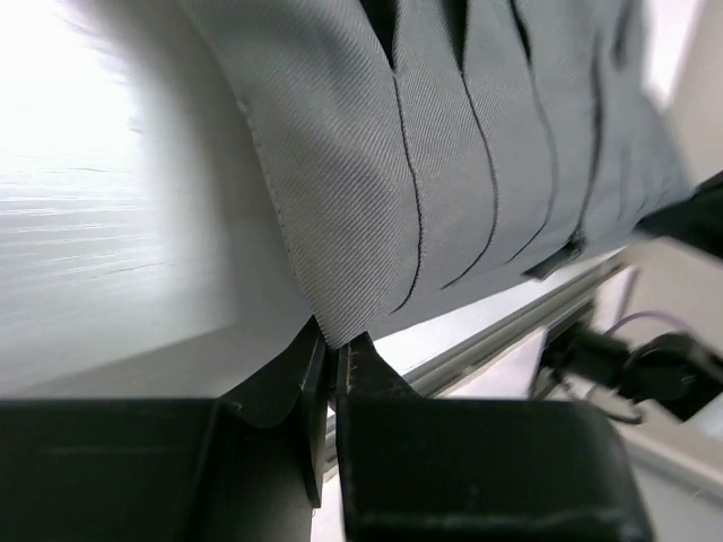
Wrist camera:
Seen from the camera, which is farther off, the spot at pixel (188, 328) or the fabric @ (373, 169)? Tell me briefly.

Farther: the spot at pixel (188, 328)

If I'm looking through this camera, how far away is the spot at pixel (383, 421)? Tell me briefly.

Roughly 3.3 cm.

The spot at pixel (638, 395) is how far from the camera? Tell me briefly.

About 45.7 cm.

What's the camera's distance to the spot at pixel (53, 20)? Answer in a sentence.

The depth is 9.4 cm.

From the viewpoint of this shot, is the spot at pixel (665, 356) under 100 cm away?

yes

